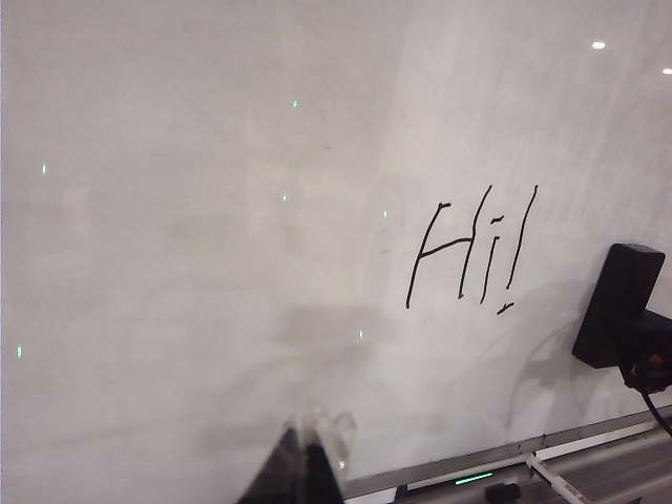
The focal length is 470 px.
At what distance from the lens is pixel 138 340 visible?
0.284 meters

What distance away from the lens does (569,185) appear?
39.4cm

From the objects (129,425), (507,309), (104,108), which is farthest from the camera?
(507,309)

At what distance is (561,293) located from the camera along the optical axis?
17.63 inches

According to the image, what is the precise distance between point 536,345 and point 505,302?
78 mm

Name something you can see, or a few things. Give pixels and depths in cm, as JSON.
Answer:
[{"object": "black magnetic whiteboard eraser", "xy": [620, 305], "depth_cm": 45.0}, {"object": "tray rail", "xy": [599, 435], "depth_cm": 57.1}]

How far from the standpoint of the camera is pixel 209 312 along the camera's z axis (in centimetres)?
29.7

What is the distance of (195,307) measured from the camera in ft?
0.958

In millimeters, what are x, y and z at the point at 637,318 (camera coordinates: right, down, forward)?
(280, 61, 454)

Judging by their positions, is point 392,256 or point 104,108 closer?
point 104,108

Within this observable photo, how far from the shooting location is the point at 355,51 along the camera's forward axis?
27.3cm

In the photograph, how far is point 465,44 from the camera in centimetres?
30.2

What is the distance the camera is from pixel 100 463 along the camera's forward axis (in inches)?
12.00

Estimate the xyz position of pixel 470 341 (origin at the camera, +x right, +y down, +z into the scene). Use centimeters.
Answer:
(11.2, 7.7, 41.8)

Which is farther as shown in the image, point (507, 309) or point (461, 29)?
point (507, 309)

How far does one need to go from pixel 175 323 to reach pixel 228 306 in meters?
0.033

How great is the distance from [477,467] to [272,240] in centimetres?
34.4

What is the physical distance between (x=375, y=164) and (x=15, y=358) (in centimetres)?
23.6
